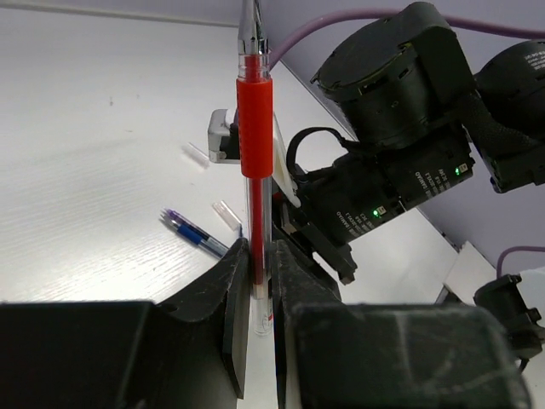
The spot at pixel x=119, y=233 — depth in centimetres? -> 34.5 centimeters
I want the one farther from the camera, the spot at pixel x=228, y=230 or the spot at pixel x=164, y=31. -> the spot at pixel x=164, y=31
Now determine: the spot at pixel x=462, y=278 or the spot at pixel x=90, y=134, which is farther from the camera? -> the spot at pixel x=462, y=278
